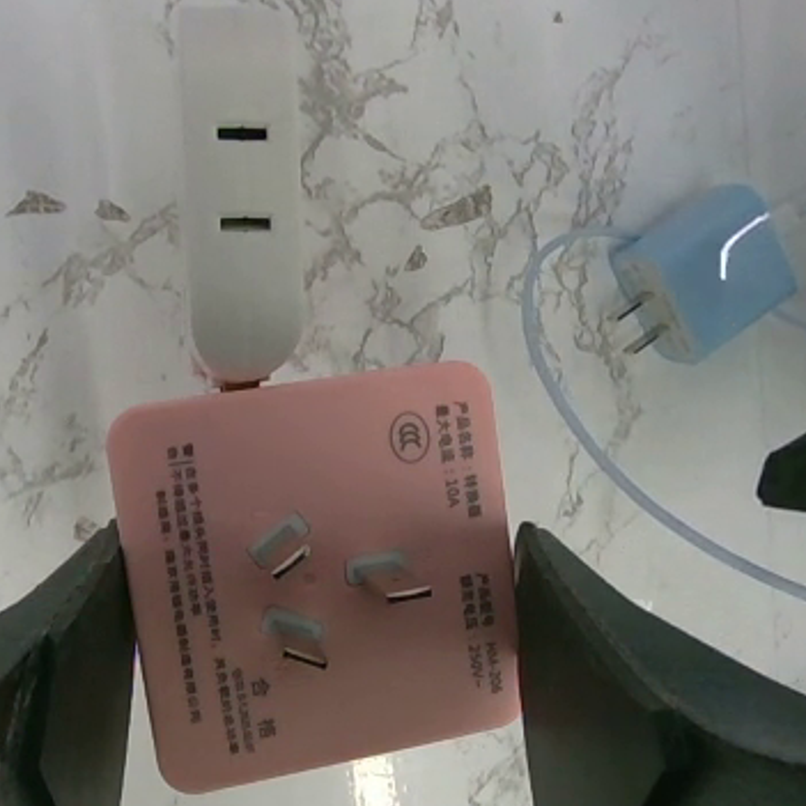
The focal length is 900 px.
If you crop this photo from the top edge downward, is the pink cube socket the last of the two to be cut away, compared with the white adaptor? Answer in JSON. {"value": "yes"}
If the gripper were directly over the blue plug but should be over the pink cube socket, which way should it shift to correct the error, left or right? Answer in JSON. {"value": "left"}
If a grayscale depth render shows close things white and distant things black, which would be blacker, the blue plug or the white adaptor? Answer in JSON. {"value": "the blue plug"}
With only the camera's flash lighting them and equally reflective surfaces, which should I tell someone will look brighter, the pink cube socket or the blue plug? Answer in JSON. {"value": "the pink cube socket"}
Seen from the camera, does reaching the blue plug from its right put the hand between the pink cube socket and the blue plug? Answer in JSON. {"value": "no"}
For a grab at the centre of this view, which way would the grab be too far relative to the white adaptor, right or left? Answer in JSON. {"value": "right"}
